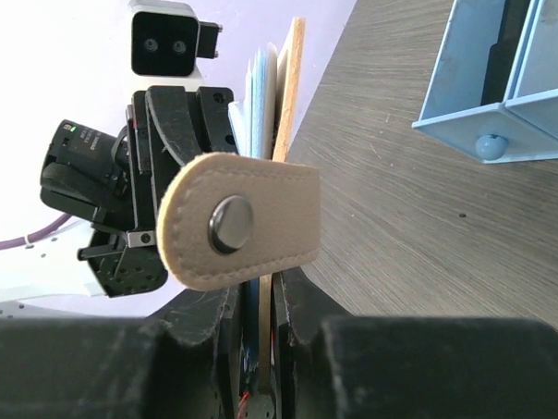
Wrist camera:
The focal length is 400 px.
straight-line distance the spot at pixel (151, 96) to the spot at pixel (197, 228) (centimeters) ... 18.5
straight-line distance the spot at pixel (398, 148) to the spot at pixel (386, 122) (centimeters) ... 5.1
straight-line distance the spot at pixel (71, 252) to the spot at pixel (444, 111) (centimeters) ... 33.0
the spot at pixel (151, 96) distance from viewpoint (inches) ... 9.0
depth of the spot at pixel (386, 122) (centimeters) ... 46.3
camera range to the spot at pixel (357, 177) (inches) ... 18.9
